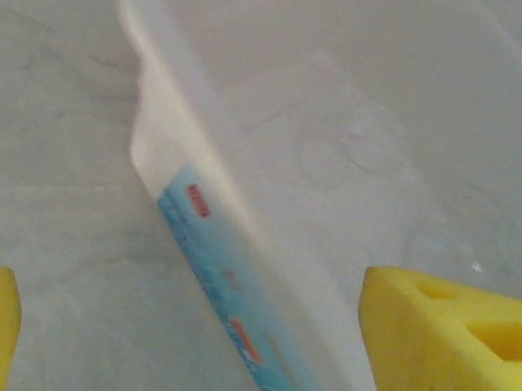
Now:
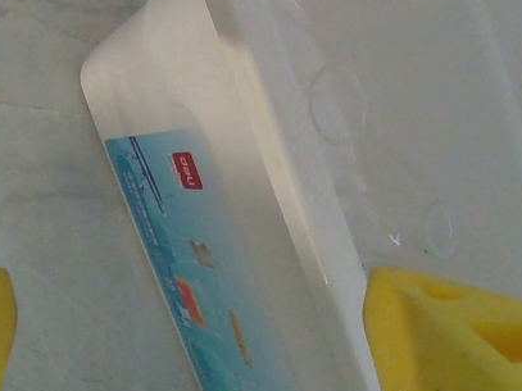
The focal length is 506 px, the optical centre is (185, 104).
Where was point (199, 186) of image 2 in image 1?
[207, 212]
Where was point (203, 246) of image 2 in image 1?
[229, 272]
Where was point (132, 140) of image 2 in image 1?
[167, 192]
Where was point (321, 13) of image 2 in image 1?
[354, 62]
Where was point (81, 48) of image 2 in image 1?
[131, 131]
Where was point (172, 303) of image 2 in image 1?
[241, 352]
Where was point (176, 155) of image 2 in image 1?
[189, 190]
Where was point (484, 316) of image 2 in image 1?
on the gripper
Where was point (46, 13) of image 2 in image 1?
[99, 108]
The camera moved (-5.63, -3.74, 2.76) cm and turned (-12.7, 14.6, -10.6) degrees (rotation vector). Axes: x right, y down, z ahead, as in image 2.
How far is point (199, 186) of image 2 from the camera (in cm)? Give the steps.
Match in image 1: (207, 212)
Lens distortion: small
With the camera's turn undone = (207, 212) rotated by (12.7, -14.6, 10.6) degrees = (67, 90)
Shift in x = 67 - 199 = -132 px
Pixels from centre = 67 - 185 = -118 px
Depth = (focal length * move right - pixels from centre * move ahead) / shift = (506 * (-5.63) - (-118) * 2.76) / (-132) = (-2848.78 - (-325.68)) / (-132) = -2523.1 / (-132) = 19.1 cm
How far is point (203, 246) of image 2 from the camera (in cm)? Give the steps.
Match in image 1: (229, 272)
Lens distortion: small
With the camera's turn undone = (229, 272) rotated by (12.7, -14.6, 10.6) degrees = (80, 149)
Shift in x = 80 - 203 = -123 px
Pixels from centre = 80 - 185 = -105 px
Depth = (focal length * move right - pixels from centre * move ahead) / shift = (506 * (-5.63) - (-105) * 2.76) / (-123) = (-2848.78 - (-289.8)) / (-123) = -2558.98 / (-123) = 20.8 cm
